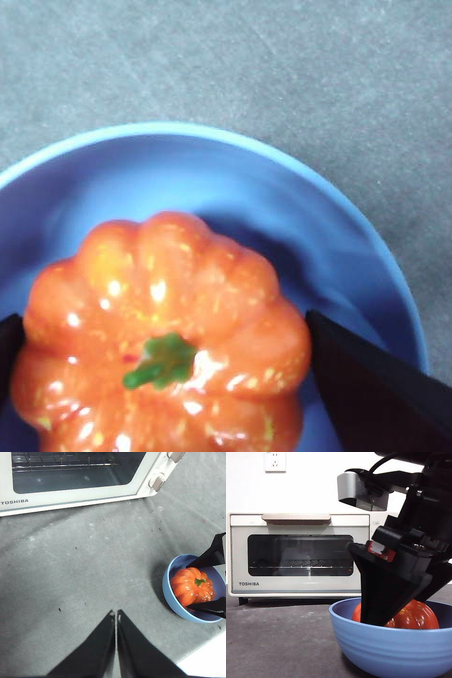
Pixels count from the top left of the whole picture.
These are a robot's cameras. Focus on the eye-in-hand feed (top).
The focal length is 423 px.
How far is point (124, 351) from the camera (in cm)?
10.0
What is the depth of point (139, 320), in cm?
10.0
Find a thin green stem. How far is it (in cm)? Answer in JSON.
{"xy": [159, 361], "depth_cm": 9.2}
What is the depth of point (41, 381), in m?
0.099
